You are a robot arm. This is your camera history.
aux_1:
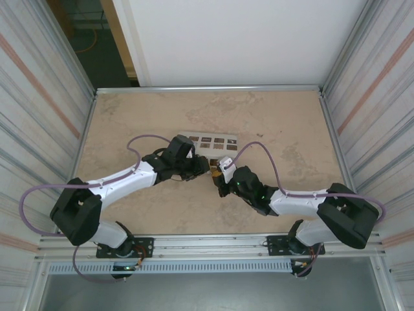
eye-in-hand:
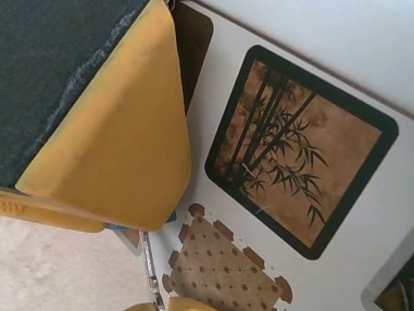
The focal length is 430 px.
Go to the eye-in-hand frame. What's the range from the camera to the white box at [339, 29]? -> 66 mm
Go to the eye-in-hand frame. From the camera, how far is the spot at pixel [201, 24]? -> 85 mm
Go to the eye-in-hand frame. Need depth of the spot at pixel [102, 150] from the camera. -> 60 mm
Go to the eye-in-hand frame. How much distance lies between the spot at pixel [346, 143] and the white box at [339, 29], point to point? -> 17 mm
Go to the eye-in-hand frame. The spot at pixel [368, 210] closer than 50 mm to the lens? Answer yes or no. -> no
